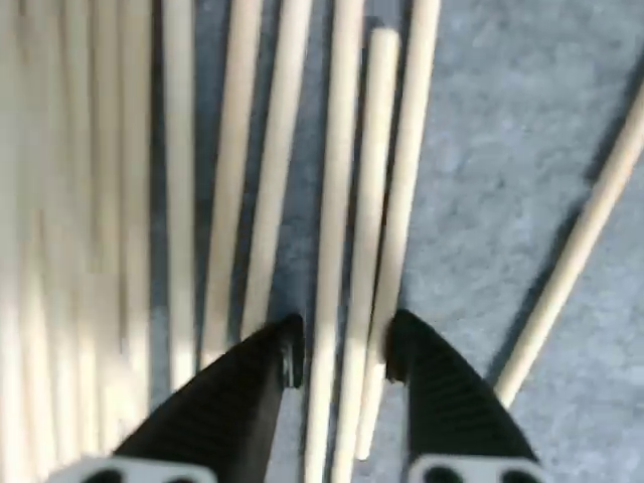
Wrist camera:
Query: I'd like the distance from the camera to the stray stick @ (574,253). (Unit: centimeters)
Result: From the lens, the stray stick @ (574,253) is about 11.3 cm away.
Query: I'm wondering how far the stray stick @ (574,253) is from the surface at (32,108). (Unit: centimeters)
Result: The surface at (32,108) and the stray stick @ (574,253) sit about 13.0 cm from each other.
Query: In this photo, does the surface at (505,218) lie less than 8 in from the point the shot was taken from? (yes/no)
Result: yes
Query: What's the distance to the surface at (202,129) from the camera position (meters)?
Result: From where the picture was taken, the surface at (202,129) is about 0.102 m away.
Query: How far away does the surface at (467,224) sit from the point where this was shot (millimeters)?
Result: From the lens, the surface at (467,224) is about 111 mm away.
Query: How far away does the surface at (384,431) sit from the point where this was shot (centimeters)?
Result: The surface at (384,431) sits 13.1 cm from the camera.
